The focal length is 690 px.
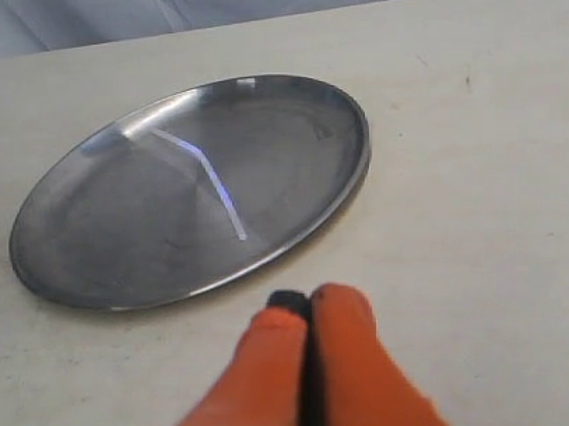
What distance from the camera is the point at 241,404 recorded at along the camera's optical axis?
8.2cm

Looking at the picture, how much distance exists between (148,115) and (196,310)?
0.236 meters

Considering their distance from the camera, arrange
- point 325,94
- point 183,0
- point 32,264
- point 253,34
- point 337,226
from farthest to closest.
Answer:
point 183,0, point 253,34, point 325,94, point 32,264, point 337,226

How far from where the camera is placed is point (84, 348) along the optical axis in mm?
405

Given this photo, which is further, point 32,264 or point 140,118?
point 140,118

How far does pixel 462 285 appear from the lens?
0.353 meters

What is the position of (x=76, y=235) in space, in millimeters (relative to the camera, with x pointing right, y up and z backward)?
(-145, -15, -491)

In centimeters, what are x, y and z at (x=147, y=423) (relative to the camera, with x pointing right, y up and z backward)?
(-6.6, -10.2, -35.0)

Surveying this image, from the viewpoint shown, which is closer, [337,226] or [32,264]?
[337,226]

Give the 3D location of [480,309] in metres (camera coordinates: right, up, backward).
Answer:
(0.096, -0.047, -0.338)

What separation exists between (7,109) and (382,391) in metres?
0.710

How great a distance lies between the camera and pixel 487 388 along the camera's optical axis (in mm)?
305

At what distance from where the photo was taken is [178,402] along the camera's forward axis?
0.354 metres

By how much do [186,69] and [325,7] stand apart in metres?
0.255

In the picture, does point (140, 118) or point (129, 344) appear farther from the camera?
point (140, 118)

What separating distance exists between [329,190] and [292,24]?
0.958 feet

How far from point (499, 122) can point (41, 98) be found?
1.567 feet

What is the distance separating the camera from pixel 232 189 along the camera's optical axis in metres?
0.479

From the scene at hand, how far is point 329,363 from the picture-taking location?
0.299ft

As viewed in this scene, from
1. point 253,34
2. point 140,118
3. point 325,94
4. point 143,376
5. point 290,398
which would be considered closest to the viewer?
point 290,398

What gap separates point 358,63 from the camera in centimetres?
57.0

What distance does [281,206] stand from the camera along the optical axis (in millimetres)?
446
